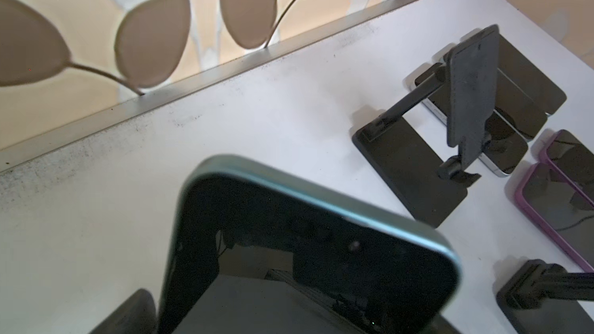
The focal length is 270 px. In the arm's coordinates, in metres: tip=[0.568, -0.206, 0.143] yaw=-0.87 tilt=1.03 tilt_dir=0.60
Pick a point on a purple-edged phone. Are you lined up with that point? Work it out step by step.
Purple-edged phone: pixel (557, 208)
Spot straight below the gripper: (248, 321)
Offset right in the image ≈ 0.326 m
Offset up in the image ≈ 0.096 m
Image right, in the arm's axes = (cos(yaw), sin(yaw)) = (cos(-0.87), sin(-0.87)) = (0.645, -0.764)
Image up, in the arm's axes = (-sin(yaw), cos(yaw)) = (0.764, 0.645)
Move = offset right × image right + offset up × image up = 0.326 × (0.645, -0.764) + 0.096 × (0.764, 0.645) = (0.284, -0.187) m
New position = tip + move = (0.568, -0.206) + (0.284, -0.187) = (0.852, -0.393) m
Length of the move = √(0.284² + (-0.187)²) = 0.340 m
Lined up (within 0.02 m)? 0.340 ≥ 0.02, so no
